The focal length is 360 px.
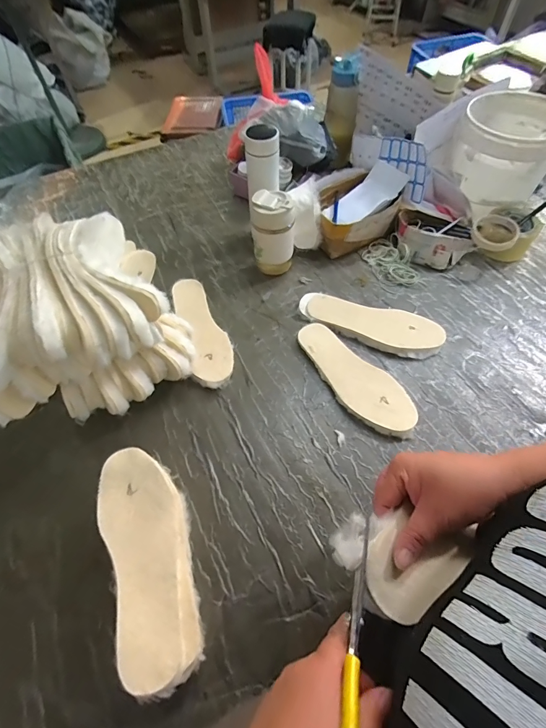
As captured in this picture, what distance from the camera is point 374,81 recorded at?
852 mm

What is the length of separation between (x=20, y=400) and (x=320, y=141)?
2.474 ft

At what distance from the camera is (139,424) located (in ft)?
1.92

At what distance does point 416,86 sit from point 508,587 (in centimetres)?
95.5

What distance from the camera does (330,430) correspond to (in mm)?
573

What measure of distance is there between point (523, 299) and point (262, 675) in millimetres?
757

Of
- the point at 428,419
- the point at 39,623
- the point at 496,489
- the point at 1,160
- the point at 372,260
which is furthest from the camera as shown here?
the point at 1,160

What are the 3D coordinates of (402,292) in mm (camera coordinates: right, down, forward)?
(266, -147, 738)

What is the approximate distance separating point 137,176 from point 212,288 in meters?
0.47

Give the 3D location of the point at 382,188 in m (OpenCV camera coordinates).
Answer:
(0.243, -0.388, 0.796)

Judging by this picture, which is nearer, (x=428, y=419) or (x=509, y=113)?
(x=428, y=419)

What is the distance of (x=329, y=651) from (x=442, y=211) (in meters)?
0.86

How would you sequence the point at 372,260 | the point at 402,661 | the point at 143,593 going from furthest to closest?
the point at 372,260 > the point at 143,593 > the point at 402,661

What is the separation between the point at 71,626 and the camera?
43.8cm

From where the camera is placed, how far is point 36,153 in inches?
53.03

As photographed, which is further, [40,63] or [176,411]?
[40,63]

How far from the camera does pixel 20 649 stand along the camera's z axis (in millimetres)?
422

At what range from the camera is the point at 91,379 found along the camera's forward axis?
1.691ft

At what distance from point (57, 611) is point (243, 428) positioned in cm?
32.8

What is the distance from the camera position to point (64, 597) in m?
0.45

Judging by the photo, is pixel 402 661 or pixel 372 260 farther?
pixel 372 260

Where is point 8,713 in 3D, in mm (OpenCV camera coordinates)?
(-287, 380, 391)

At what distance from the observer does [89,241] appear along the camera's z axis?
0.47 meters
